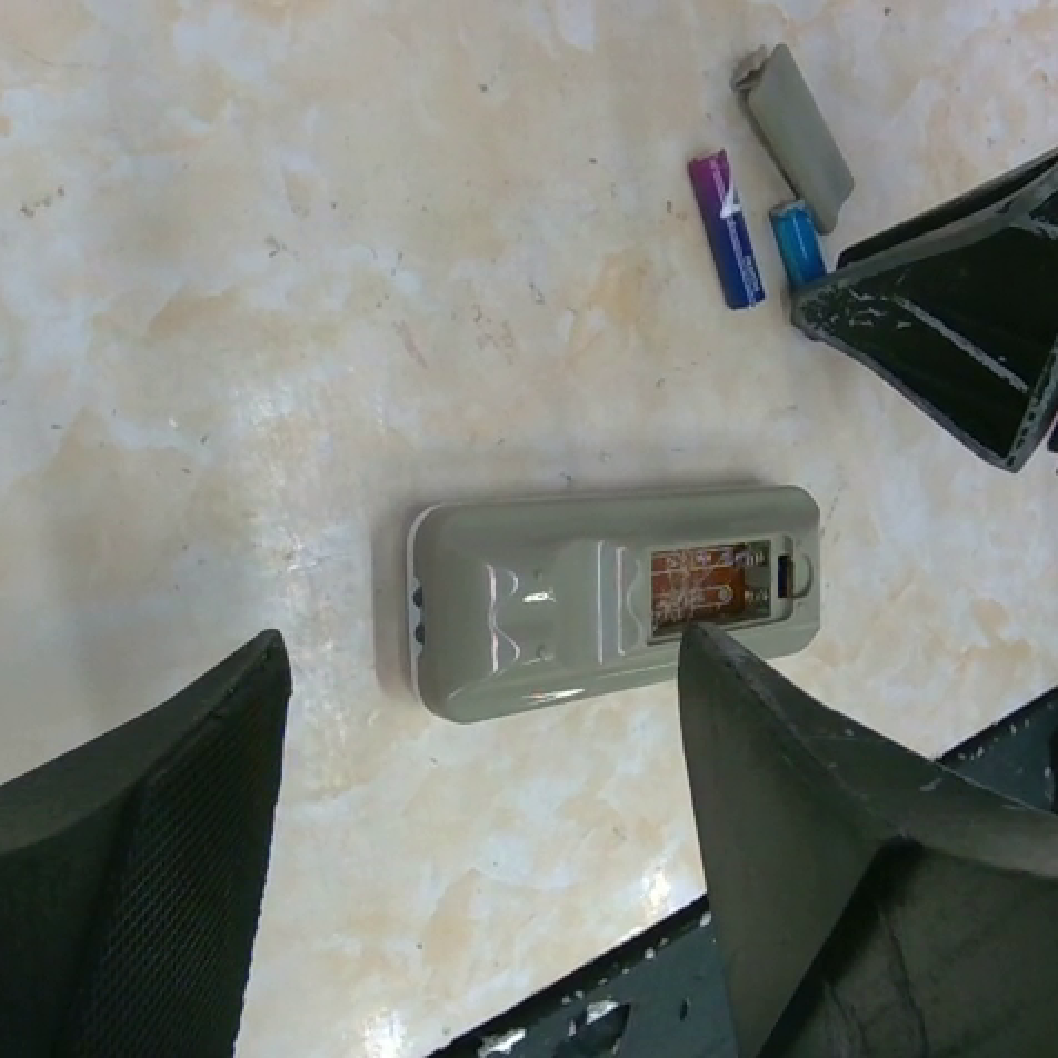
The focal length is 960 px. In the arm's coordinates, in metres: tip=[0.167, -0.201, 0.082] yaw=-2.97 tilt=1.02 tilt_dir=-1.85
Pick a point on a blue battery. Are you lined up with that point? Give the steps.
Blue battery: pixel (792, 225)
Where the gripper would land if lowered vertically: (302, 615)
Gap right in the picture ≈ 0.148 m
Gap up in the picture ≈ 0.107 m
Picture right, in the arm's axes = (cos(yaw), sin(yaw)) = (cos(-2.97), sin(-2.97)) = (-0.985, -0.171)
Picture up, in the arm's axes = (-sin(yaw), cos(yaw)) = (0.171, -0.985)
Move = gap right × picture right + gap up × picture up = 0.148 × (-0.985, -0.171) + 0.107 × (0.171, -0.985) = (-0.127, -0.131) m
New position = tip + move = (0.167, -0.201) + (-0.127, -0.131) = (0.040, -0.332) m
Distance to move = √((-0.127)² + (-0.131)²) = 0.182 m
Lined up (within 0.02 m)? 0.182 ≥ 0.02, so no
